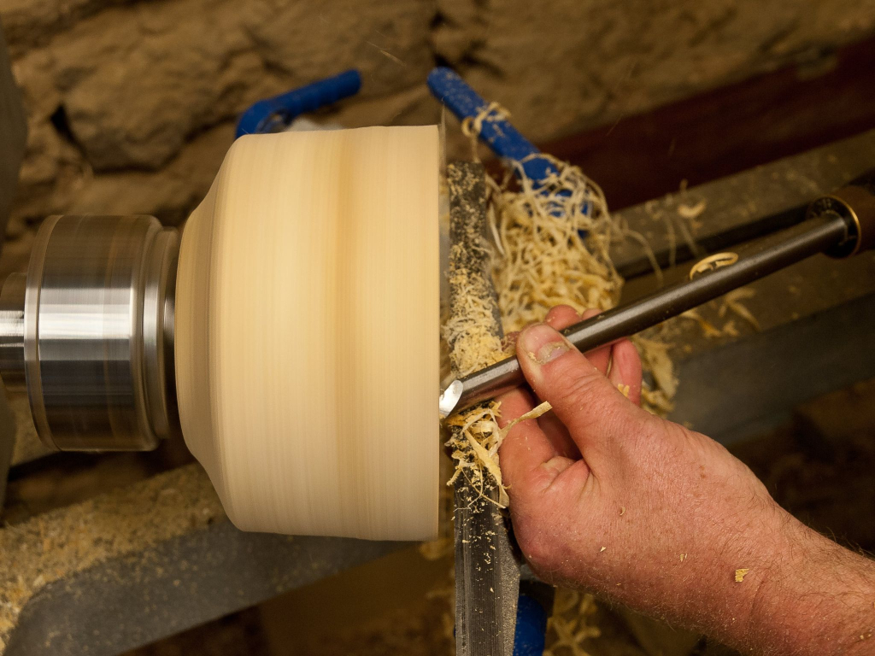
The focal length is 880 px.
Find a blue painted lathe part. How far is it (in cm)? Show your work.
Location: (490, 128)
Opposite edges: (431, 72), (587, 213)
Apparent size = √((587 − 431)² + (213 − 72)²) = 210 px
True size ≈ 10.5 cm
Depth = focal length × true size / apparent size = 880 × 10.5 / 210 = 44.0 cm
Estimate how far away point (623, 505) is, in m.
0.320
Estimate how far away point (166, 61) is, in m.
0.538
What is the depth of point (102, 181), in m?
0.560
